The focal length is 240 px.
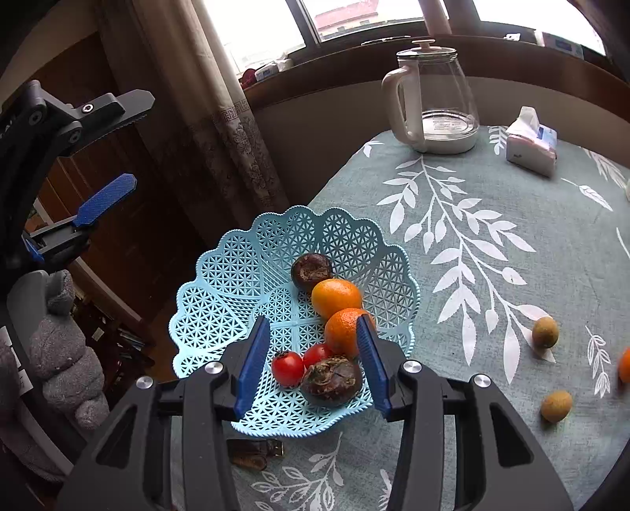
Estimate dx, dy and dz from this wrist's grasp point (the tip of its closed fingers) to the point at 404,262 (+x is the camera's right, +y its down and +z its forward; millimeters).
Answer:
(72, -34, 54)

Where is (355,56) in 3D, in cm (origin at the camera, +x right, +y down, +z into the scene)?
(12.0, -57.4, 49.8)

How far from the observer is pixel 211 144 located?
2.965 feet

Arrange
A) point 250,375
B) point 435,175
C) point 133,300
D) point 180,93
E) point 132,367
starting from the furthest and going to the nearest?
point 133,300, point 132,367, point 180,93, point 435,175, point 250,375

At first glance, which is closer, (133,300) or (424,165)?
(424,165)

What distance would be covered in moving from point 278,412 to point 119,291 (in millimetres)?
1746

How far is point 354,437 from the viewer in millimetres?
146

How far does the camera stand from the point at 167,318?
1460 mm

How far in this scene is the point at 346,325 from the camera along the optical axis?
17.0 cm

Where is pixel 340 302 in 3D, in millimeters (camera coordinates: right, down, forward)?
(22, 35, 196)

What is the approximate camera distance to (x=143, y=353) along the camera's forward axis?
1280 mm

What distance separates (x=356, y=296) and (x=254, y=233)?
5.38 inches

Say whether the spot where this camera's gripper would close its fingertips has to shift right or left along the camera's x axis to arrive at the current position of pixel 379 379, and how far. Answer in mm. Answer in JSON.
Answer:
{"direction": "right", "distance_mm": 22}

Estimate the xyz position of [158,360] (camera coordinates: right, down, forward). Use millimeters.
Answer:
(-981, 644, 1221)

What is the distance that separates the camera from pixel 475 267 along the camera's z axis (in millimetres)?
204

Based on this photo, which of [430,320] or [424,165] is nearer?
[430,320]

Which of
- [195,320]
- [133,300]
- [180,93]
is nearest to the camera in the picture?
[195,320]

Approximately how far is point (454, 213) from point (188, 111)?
1053 mm

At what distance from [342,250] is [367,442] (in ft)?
0.595

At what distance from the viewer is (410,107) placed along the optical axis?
0.312 meters

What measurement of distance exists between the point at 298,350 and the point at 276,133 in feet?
2.987

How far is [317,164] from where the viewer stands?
2.955 ft

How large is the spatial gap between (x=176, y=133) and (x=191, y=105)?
303 millimetres

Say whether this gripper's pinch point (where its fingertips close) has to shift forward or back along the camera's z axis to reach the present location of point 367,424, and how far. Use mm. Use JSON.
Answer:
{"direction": "forward", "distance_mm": 20}

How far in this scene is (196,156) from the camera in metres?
1.091

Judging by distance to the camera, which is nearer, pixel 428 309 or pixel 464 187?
pixel 428 309

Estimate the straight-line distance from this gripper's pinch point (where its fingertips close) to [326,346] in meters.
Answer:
0.066
